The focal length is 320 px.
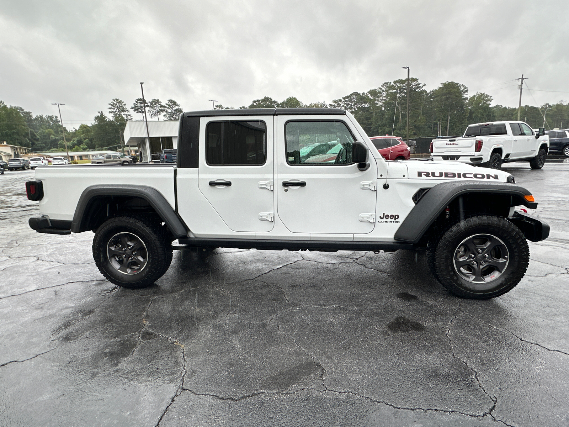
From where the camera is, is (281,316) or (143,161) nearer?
(281,316)

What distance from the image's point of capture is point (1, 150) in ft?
234

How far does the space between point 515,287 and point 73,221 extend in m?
4.93

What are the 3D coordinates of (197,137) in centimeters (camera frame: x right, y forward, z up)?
(-92, 337, 80)

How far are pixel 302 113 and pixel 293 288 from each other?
193 centimetres

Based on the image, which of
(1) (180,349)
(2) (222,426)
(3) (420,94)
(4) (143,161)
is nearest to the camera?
(2) (222,426)

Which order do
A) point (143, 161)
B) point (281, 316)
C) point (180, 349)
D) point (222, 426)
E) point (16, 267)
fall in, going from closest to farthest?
point (222, 426)
point (180, 349)
point (281, 316)
point (16, 267)
point (143, 161)

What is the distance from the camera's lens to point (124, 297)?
139 inches

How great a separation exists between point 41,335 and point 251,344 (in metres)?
1.88

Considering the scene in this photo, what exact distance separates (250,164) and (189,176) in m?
0.67

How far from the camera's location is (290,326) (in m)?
2.86

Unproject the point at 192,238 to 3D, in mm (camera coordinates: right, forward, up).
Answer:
(-1014, 3527, -282)

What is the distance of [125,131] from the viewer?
162ft

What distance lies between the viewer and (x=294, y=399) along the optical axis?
2023 millimetres

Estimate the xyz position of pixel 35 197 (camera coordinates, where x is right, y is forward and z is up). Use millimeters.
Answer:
(-2914, 3721, 185)

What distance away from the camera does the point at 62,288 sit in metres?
3.81

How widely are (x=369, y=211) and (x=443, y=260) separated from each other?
2.84 feet

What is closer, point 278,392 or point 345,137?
point 278,392

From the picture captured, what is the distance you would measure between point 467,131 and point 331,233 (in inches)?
513

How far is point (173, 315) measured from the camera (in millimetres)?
3104

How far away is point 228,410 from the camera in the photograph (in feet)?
6.38

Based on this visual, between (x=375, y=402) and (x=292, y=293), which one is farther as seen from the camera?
(x=292, y=293)

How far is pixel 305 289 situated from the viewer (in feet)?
11.9
